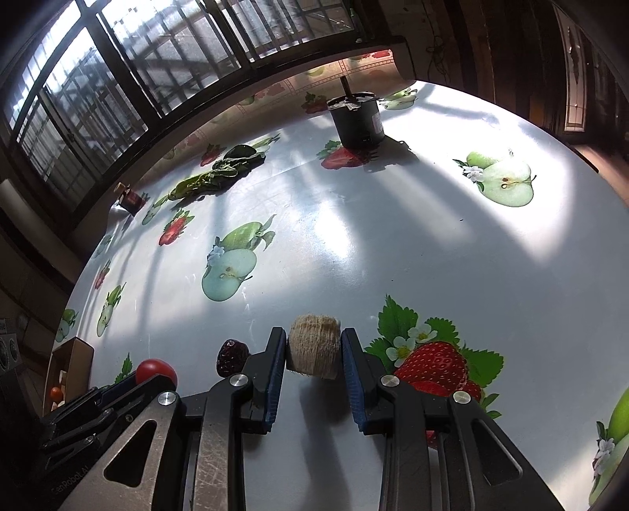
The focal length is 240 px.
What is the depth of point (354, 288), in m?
0.15
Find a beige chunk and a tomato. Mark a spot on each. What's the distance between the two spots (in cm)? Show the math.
Beige chunk: pixel (315, 336), depth ≈ 10.9 cm
Tomato: pixel (149, 368), depth ≈ 12.7 cm
Difference across the image ≈ 11.7 cm
Depth difference = 12.7 - 10.9 = 1.8 cm
Total distance = √(difference across the image² + depth difference²) = √(11.7² + 1.8²) = 11.8 cm
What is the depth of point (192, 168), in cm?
48.9
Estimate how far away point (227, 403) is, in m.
0.07
